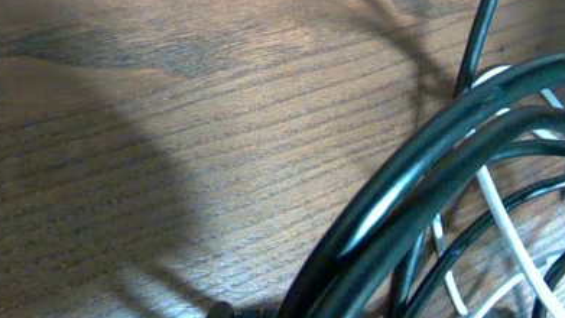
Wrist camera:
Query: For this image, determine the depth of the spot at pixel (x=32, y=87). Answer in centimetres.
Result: 10.3 cm.
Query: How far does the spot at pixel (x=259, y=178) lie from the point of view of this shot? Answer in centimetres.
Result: 13.1 cm.
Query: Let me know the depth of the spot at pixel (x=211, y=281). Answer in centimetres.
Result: 12.3 cm.
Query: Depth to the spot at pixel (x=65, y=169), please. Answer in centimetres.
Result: 10.6 cm.
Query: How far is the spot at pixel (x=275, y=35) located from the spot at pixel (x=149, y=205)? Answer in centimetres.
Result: 5.9 cm.
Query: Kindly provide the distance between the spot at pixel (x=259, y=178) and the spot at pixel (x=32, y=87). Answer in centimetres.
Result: 6.1 cm.
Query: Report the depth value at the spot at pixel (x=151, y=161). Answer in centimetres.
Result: 11.6 cm.
